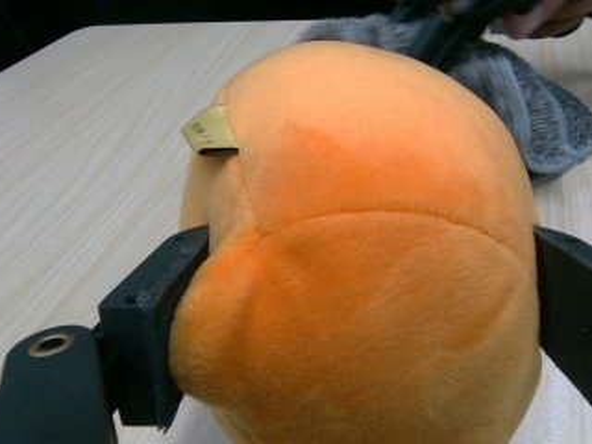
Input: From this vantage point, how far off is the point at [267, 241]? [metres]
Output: 0.068 m
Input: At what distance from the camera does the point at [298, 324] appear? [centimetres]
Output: 6.4 cm
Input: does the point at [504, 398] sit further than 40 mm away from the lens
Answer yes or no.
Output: yes
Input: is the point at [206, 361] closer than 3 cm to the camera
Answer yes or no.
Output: no
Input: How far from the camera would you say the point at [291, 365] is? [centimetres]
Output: 6.4 cm
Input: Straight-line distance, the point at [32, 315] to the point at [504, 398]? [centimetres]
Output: 22.1 cm
